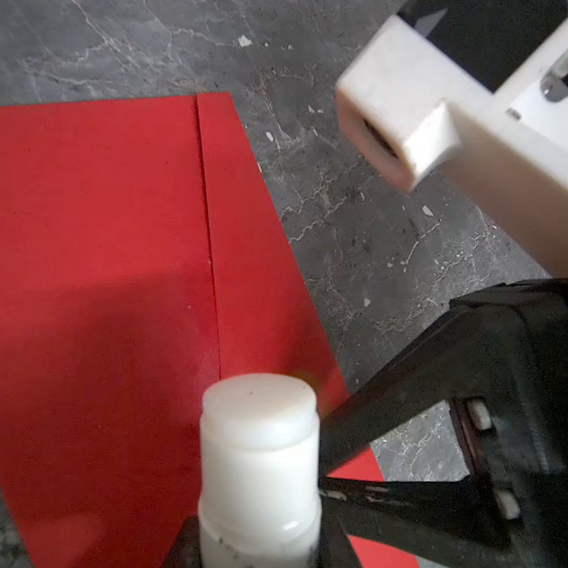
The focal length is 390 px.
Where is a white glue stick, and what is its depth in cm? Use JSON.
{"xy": [258, 451], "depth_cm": 6.5}
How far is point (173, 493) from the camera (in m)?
0.110
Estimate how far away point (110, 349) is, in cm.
10.7
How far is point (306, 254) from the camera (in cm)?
15.6
